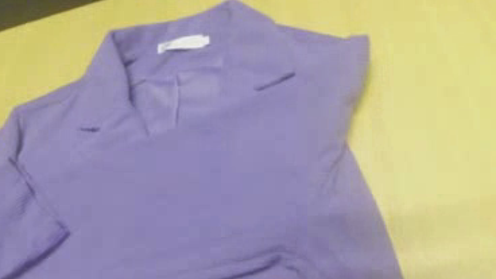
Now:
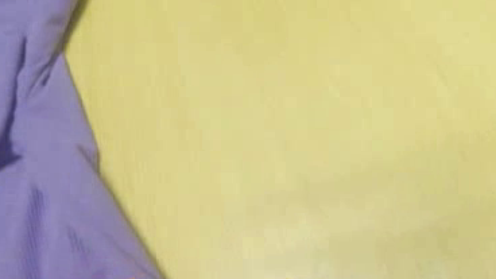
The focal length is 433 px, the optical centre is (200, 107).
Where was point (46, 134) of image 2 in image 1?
[353, 259]
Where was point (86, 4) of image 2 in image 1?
[368, 77]
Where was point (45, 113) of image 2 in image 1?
[347, 228]
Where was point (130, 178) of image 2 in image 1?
out of view
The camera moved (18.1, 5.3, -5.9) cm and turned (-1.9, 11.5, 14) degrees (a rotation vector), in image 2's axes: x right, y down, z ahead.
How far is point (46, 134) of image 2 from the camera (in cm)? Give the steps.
Same point in image 1: (353, 259)
Lens distortion: too large to triangulate
Depth: about 31.3 cm
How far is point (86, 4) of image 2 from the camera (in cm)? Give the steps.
Same point in image 1: (368, 77)
Lens distortion: too large to triangulate
Depth: about 43.2 cm
